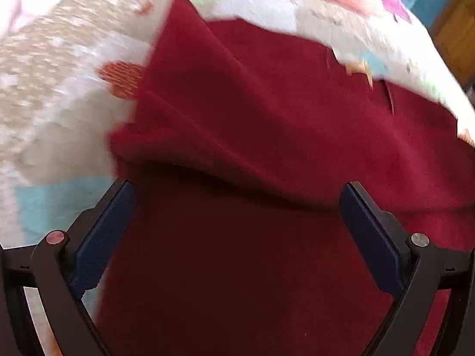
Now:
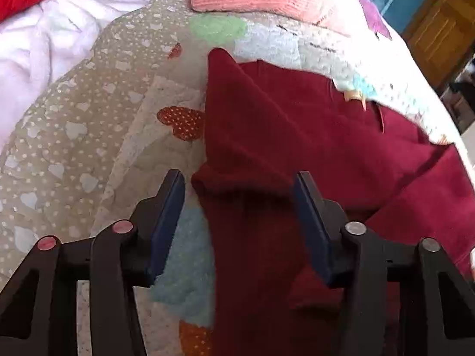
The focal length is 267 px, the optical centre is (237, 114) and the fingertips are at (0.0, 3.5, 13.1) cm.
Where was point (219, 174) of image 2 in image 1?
[139, 136]
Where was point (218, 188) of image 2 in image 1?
[133, 152]
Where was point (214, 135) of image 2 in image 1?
[149, 95]
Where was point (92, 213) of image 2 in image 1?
out of view
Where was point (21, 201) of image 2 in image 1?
out of view
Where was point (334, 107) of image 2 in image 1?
[331, 80]
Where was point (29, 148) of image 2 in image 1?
out of view
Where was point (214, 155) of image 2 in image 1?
[142, 116]
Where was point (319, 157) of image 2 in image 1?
[295, 133]
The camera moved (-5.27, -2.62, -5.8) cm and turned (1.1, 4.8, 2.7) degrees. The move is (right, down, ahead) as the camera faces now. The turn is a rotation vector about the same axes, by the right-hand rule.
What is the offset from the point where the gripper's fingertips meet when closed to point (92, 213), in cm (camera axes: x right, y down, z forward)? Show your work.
Match in image 1: out of view, so can't triangulate
Depth ≈ 15.2 cm
Right of the camera ≈ -9.8 cm
Down from the camera ≈ 6.6 cm
From the fingertips = (right, down, depth) − fingertips = (-9.8, 6.6, 15.2) − (0.0, 3.5, 13.1) = (-9.8, 3.1, 2.1) cm
Between the fingers? no
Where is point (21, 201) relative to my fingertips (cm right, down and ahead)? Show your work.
Match in image 1: out of view, so can't triangulate
Depth ≈ 12.9 cm
Right of the camera ≈ -14.6 cm
Down from the camera ≈ 5.9 cm
From the fingertips = (right, down, depth) − fingertips = (-14.6, 5.9, 12.9) − (0.0, 3.5, 13.1) = (-14.6, 2.4, -0.2) cm
Between the fingers? no
